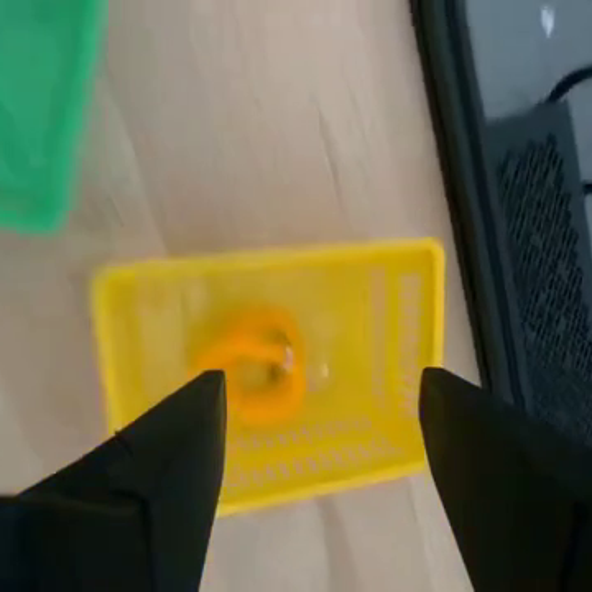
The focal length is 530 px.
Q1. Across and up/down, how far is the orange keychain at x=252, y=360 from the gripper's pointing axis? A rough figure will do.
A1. left 2 centimeters, down 7 centimeters

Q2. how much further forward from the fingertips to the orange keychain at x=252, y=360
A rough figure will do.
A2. about 15 centimeters

